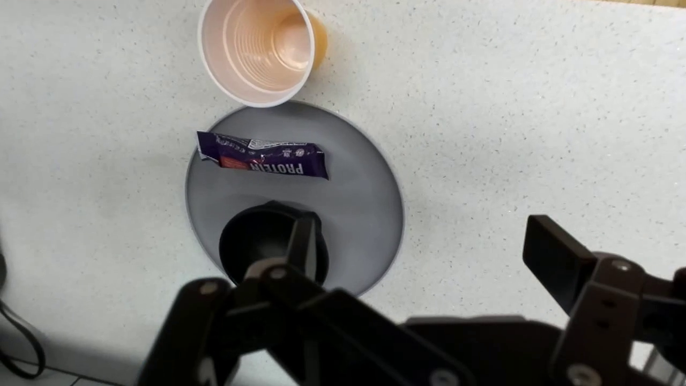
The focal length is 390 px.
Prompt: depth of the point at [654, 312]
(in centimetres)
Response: 10.8 centimetres

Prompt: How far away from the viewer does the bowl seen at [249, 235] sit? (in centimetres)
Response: 42.4 centimetres

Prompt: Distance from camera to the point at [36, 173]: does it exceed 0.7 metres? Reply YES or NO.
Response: NO

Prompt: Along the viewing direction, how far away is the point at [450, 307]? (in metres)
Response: 0.483 metres

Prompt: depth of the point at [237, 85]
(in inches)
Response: 12.8 inches

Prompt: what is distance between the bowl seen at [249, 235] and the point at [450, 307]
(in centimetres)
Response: 26.0 centimetres

